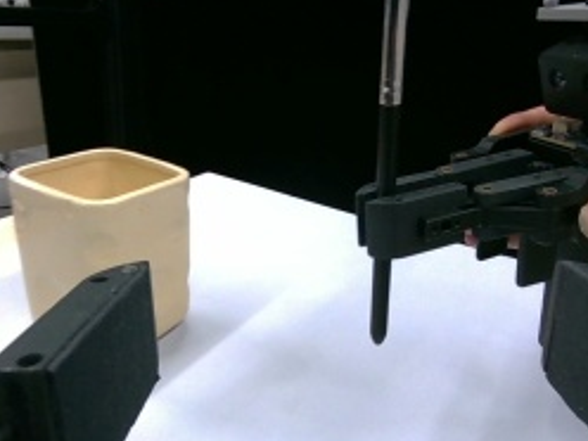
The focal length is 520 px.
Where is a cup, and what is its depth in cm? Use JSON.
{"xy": [103, 233], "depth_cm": 27.5}
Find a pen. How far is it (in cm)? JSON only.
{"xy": [390, 183], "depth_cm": 19.5}
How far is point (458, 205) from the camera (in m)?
0.198
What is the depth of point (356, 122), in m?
1.048
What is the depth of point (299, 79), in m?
1.086
